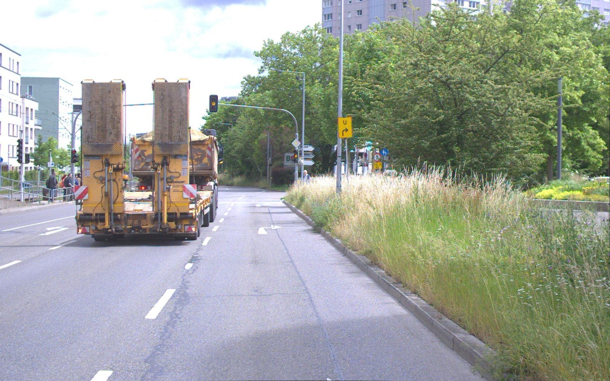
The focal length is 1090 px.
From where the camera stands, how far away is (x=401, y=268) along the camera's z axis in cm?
1392

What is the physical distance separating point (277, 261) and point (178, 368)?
1038cm

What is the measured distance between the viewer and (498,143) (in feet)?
110

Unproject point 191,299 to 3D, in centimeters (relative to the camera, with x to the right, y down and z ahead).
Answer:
(-137, 138, 1341)

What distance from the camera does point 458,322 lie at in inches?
401

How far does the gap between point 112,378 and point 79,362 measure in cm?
76

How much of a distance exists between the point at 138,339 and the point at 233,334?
0.96 metres

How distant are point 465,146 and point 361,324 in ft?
73.2

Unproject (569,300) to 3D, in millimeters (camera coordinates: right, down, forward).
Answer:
(1917, 812, 7839)

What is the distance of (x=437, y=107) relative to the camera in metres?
31.7

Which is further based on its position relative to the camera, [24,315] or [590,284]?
[24,315]

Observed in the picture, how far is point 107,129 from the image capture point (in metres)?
22.5

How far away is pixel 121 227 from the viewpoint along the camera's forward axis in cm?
2272

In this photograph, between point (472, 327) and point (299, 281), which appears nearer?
point (472, 327)

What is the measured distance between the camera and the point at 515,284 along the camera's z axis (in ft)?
31.9

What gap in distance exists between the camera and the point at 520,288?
371 inches

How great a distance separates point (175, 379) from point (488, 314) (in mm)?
2553

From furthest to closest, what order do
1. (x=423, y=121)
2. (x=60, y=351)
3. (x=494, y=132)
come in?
(x=494, y=132) > (x=423, y=121) > (x=60, y=351)

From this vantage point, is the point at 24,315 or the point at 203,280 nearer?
the point at 24,315

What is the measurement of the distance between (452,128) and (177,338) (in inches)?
926

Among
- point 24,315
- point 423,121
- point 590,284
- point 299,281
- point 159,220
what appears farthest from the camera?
point 423,121

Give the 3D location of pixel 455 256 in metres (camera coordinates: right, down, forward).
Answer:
(1.66, 0.76, 11.91)

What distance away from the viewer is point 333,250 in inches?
846
